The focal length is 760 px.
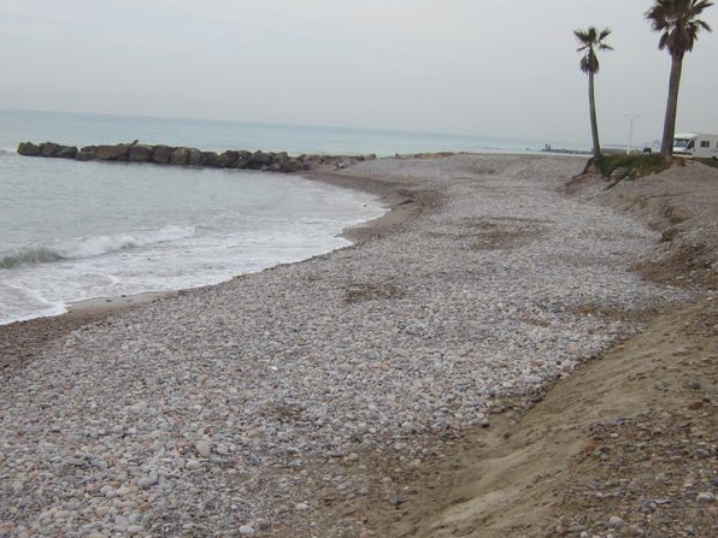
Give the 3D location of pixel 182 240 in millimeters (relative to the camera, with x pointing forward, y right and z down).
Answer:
(27721, -6446, -1027)

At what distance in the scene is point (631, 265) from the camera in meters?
17.5

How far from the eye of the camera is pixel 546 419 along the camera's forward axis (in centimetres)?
801

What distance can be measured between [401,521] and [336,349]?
4786mm

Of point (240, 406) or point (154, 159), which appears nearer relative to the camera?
point (240, 406)

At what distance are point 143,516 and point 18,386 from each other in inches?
179

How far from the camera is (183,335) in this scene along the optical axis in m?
12.3

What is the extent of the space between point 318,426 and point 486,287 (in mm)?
7571

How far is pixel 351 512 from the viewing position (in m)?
6.59

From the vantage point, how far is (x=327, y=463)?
7.44 m

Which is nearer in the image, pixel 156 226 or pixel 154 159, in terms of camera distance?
pixel 156 226

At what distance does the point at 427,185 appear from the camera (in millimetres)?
51578

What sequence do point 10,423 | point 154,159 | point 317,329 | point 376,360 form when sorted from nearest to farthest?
point 10,423 → point 376,360 → point 317,329 → point 154,159

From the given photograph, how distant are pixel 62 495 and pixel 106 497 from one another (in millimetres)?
429

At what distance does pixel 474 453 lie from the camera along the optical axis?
25.1 ft

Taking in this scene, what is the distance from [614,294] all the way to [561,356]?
410cm

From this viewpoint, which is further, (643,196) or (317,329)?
(643,196)

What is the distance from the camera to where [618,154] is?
5165 centimetres

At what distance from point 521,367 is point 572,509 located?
453 centimetres

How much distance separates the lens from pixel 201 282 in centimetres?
1917

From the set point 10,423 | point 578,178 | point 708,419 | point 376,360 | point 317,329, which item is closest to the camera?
point 708,419

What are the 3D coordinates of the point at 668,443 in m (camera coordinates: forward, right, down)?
(6.30, 2.56, 1.46)

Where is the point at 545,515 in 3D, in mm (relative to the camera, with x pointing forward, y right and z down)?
(5517, 1370, 1821)
